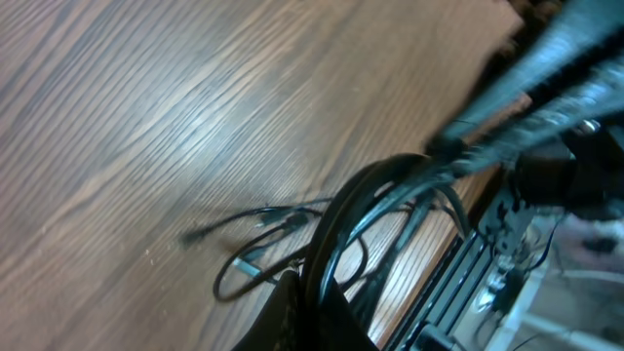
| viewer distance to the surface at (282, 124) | 0.351 m |
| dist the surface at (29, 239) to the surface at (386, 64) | 0.411 m |
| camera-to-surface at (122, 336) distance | 0.300 m |
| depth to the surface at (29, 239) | 0.280 m |
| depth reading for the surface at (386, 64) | 0.392 m |
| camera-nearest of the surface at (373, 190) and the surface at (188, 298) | the surface at (373, 190) |
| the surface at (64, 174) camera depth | 0.289 m |
